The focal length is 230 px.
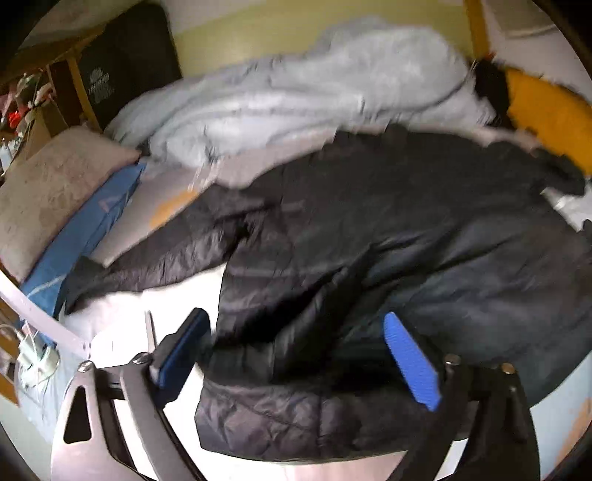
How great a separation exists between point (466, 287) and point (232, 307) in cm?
23.3

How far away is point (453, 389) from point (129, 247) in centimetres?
54.3

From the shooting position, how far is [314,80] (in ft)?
1.798

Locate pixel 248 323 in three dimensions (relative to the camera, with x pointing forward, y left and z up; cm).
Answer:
(20.7, 4.4, -7.4)

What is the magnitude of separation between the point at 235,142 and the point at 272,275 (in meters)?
0.472

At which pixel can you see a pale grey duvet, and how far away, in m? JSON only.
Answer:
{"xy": [296, 96], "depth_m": 0.504}

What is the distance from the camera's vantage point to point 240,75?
1.891 feet

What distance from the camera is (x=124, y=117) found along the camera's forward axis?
575 millimetres

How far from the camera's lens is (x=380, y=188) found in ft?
1.028

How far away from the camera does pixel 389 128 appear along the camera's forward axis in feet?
1.465

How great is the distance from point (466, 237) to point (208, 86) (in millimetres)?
778

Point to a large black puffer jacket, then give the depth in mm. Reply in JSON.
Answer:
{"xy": [389, 237], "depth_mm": 241}

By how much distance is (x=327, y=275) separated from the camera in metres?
0.228

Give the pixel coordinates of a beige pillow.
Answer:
(56, 192)

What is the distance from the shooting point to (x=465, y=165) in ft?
1.013

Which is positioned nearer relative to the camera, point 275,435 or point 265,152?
point 275,435

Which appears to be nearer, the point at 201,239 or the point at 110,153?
the point at 201,239

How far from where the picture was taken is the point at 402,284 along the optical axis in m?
0.197

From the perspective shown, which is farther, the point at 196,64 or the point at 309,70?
the point at 196,64

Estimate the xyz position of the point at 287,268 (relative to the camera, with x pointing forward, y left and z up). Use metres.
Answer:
(0.247, 0.008, -0.023)
